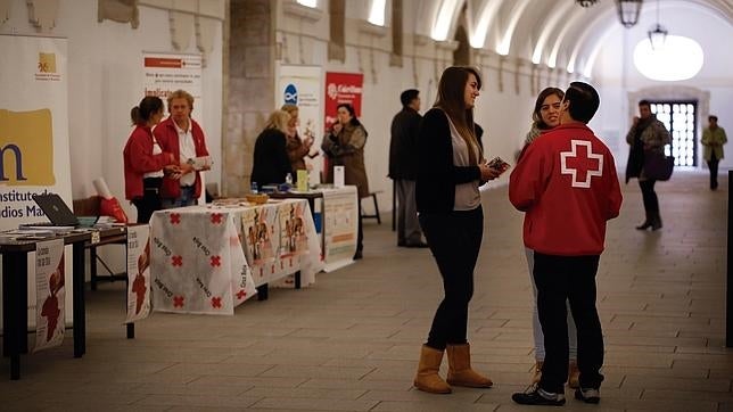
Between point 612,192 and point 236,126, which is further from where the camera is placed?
point 236,126

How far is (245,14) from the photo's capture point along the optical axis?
15.6 meters

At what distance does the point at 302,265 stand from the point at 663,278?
2935 millimetres

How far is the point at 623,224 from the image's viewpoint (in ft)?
55.7

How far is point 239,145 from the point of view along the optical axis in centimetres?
1568

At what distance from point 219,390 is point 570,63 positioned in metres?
35.2

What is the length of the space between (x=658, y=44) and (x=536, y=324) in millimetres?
36383

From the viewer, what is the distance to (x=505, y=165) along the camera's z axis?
627cm

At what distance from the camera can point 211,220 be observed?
8836 mm

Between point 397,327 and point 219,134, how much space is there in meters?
6.18

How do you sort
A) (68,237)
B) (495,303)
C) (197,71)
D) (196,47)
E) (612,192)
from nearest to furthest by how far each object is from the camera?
(612,192) < (68,237) < (495,303) < (197,71) < (196,47)

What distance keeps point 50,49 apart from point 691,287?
526 centimetres

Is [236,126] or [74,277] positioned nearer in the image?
[74,277]

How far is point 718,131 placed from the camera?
28609mm

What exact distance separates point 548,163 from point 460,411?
3.72 ft

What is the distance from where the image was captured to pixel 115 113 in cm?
1168

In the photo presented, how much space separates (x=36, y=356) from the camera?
24.5 feet

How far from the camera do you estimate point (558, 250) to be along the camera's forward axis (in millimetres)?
5840

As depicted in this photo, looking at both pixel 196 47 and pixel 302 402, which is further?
pixel 196 47

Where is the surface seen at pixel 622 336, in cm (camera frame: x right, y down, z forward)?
(149, 76, 803)

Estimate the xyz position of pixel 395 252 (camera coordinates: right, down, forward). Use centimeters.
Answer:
(28, 45, 1346)

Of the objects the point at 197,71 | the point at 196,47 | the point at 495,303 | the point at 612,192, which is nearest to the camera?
the point at 612,192

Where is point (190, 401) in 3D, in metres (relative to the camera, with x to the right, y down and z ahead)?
(-0.79, 0.88, 6.23)
